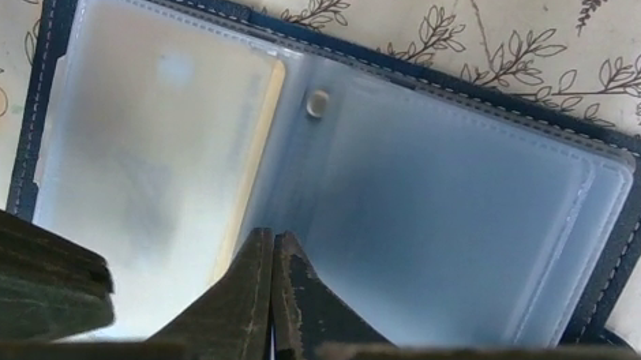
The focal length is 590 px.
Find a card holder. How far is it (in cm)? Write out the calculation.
Pixel: (217, 124)
Endpoints: (24, 121), (606, 316)
Span in the image = sqrt((606 - 24)^2 + (316 - 121)^2) = 614 px
Real span: about 15.9 cm
Distance from the camera = focal length * real span / span in the image = 590 * 15.9 / 614 = 15.3 cm
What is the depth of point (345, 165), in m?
0.142
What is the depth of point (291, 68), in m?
0.140
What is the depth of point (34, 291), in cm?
11.4
